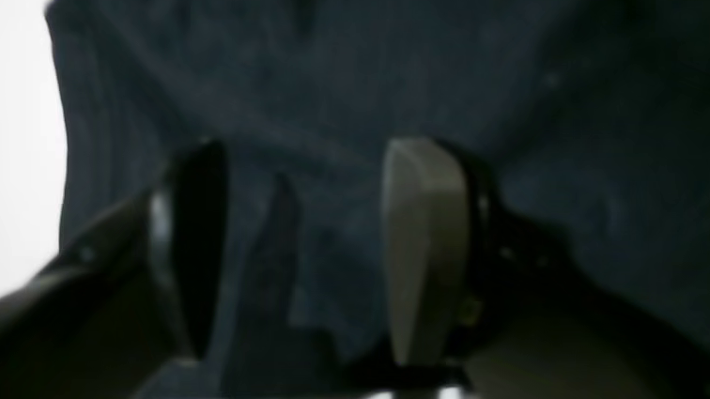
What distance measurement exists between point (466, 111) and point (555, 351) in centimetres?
10.1

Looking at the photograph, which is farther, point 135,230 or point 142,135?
point 142,135

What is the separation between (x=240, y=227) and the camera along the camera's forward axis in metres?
0.161

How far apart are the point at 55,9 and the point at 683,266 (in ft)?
0.716

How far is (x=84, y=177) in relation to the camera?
169 millimetres

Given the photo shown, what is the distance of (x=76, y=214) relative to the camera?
0.168 meters

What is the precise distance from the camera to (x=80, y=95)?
172 millimetres

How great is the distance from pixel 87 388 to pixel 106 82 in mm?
131

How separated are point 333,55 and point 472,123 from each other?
4.9 cm

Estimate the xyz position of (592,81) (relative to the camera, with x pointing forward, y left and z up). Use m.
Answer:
(0.153, -0.068, 0.034)

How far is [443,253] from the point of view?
0.080 meters

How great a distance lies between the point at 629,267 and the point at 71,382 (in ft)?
0.467

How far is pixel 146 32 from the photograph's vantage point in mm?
173

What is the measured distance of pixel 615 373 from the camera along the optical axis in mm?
61

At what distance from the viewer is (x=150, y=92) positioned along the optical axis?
0.558 ft

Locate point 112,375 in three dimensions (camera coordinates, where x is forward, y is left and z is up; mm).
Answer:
(75, 37, -27)

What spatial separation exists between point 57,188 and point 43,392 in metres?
0.126

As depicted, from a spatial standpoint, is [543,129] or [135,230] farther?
[543,129]

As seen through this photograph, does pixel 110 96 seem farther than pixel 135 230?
Yes

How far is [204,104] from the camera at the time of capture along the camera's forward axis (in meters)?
0.168

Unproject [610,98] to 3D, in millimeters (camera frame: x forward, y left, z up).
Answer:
(153, -73, 29)
